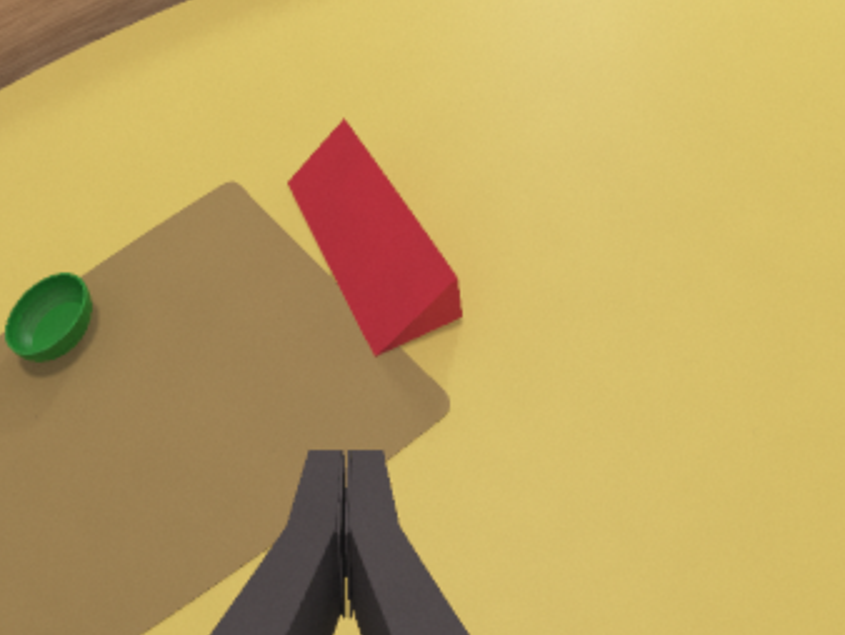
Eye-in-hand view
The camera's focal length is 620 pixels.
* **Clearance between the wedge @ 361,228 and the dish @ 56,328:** 13.7 cm
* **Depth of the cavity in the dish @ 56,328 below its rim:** 1.7 cm
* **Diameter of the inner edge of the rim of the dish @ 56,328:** 5.7 cm
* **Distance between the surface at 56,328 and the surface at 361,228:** 19.7 cm
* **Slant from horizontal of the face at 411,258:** 33 deg
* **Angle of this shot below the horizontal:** 53 deg
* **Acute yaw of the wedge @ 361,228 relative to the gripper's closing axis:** 68 deg
